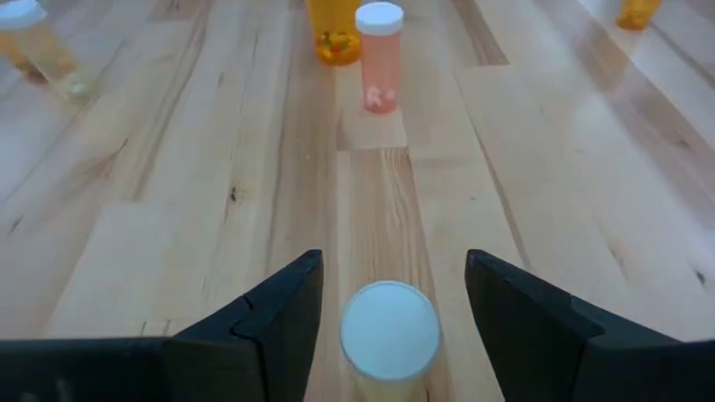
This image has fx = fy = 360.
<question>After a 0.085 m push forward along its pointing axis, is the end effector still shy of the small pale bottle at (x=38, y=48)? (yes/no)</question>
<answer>yes</answer>
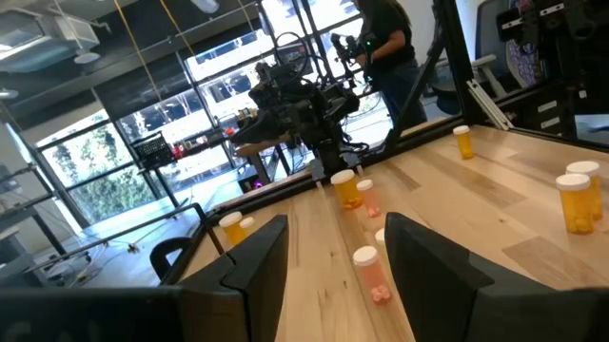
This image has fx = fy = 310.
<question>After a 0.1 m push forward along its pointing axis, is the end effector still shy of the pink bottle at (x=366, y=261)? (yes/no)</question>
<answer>yes</answer>
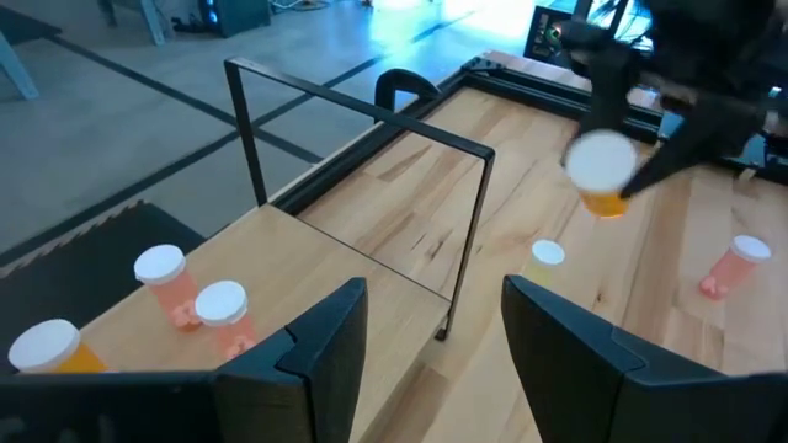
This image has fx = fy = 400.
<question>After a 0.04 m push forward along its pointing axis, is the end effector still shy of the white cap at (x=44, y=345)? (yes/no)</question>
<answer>yes</answer>
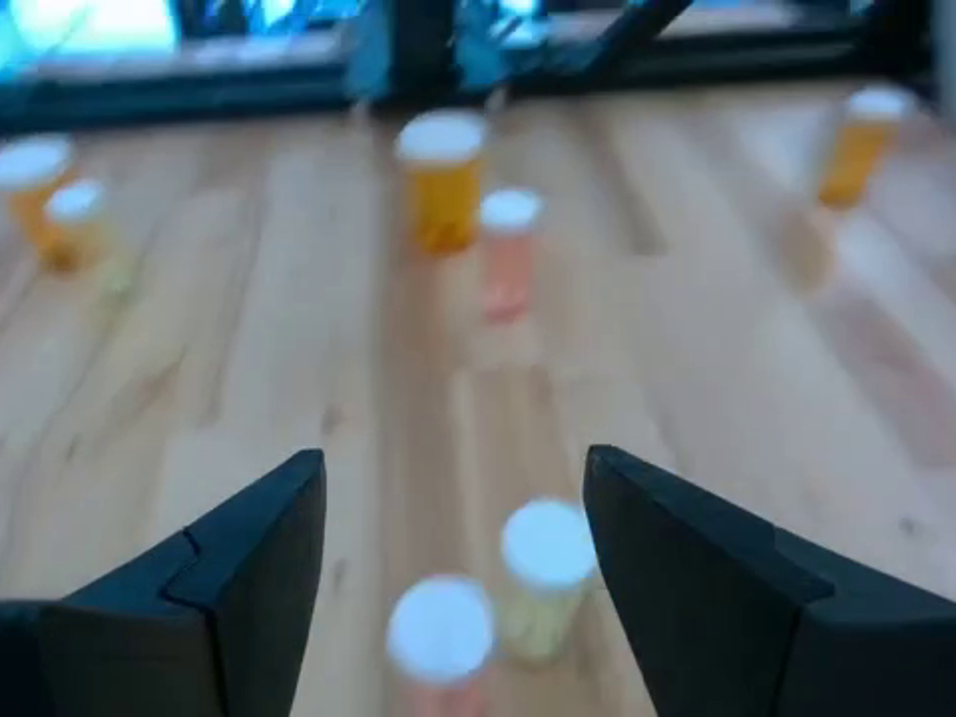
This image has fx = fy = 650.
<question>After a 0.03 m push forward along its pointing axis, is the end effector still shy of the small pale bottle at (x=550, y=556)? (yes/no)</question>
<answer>yes</answer>
